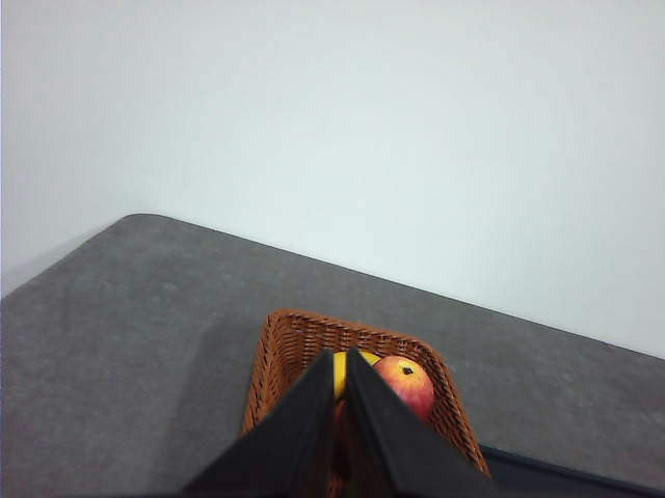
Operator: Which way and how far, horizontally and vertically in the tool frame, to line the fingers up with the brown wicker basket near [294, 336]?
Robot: left: 49mm and down: 190mm
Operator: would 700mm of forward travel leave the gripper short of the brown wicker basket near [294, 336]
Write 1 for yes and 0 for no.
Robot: 0
